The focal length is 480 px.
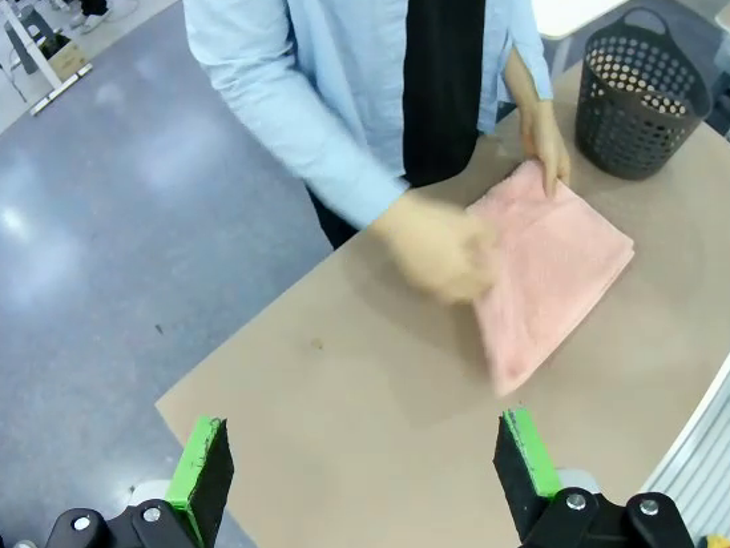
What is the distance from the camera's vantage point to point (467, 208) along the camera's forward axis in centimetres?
79.4

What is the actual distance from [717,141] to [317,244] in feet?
4.561

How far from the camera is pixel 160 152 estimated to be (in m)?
2.132

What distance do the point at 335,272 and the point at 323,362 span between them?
5.84 inches

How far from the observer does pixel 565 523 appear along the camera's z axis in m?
0.085

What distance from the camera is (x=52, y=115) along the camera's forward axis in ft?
7.931

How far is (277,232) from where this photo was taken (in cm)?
186.4

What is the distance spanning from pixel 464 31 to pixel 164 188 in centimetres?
176.6

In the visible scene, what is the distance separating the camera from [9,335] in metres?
1.757

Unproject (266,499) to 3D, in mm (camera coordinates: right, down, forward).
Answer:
(-138, 313, 611)

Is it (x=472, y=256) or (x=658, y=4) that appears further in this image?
(x=658, y=4)

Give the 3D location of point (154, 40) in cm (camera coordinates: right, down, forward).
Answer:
(-133.1, -149.4, 262.2)

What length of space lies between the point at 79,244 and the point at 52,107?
1233mm

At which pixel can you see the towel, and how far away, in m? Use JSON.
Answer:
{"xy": [556, 268], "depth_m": 0.704}

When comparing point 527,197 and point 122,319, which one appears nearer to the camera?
point 527,197

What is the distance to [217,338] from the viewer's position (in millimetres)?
1685

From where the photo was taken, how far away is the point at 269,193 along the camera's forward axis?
194.9 cm

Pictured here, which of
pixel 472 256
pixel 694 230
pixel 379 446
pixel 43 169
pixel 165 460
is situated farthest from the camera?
pixel 43 169
